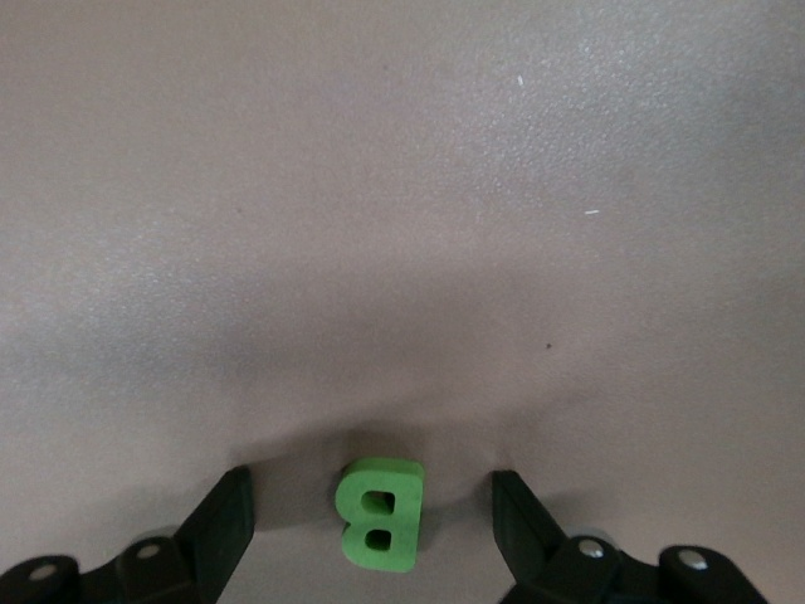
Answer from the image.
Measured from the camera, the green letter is 144 mm away.
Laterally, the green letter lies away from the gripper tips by 3 mm right.
